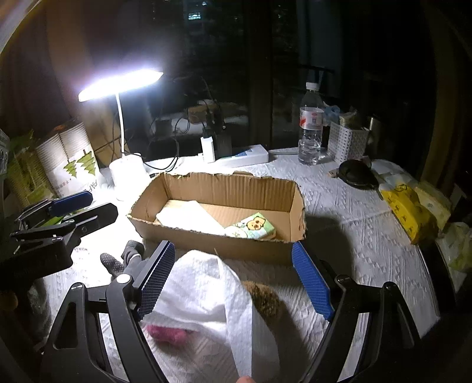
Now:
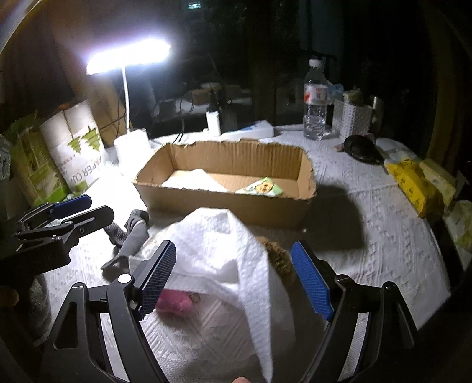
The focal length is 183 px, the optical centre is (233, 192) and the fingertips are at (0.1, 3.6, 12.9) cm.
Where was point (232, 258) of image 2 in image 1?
[221, 303]
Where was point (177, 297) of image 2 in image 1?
[172, 330]
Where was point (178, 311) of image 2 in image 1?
[173, 342]
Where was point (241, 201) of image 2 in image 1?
[232, 243]
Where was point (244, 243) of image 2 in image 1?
[231, 292]
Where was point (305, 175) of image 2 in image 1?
[296, 213]
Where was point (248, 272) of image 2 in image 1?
[234, 319]
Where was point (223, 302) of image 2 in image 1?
[213, 341]
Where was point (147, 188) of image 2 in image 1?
[141, 223]
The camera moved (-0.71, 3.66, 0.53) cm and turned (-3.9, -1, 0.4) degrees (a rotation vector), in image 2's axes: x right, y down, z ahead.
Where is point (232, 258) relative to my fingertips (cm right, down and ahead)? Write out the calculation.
Same point in image 1: (221, 303)
Lens distortion: too large to triangulate
Depth by eye ≈ 14.6 cm
Right of the camera ≈ -0.1 cm
Down from the camera ≈ 5.5 cm
Offset = (right, down, depth) - fingertips = (-0.1, 5.5, 14.6) - (0.1, 3.6, 12.9) = (-0.2, 1.9, 1.7) cm
Would closing now pinch that exact spot? no
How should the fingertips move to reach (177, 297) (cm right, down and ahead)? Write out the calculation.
Same point in image 1: (172, 330)
Lens distortion: too large to triangulate
Depth by eye ≈ 15.8 cm
Right of the camera ≈ -5.8 cm
Down from the camera ≈ 10.8 cm
Offset = (right, down, depth) - fingertips = (-5.8, 10.8, 15.8) - (0.1, 3.6, 12.9) = (-5.9, 7.2, 2.9) cm
Would closing now pinch that exact spot? no
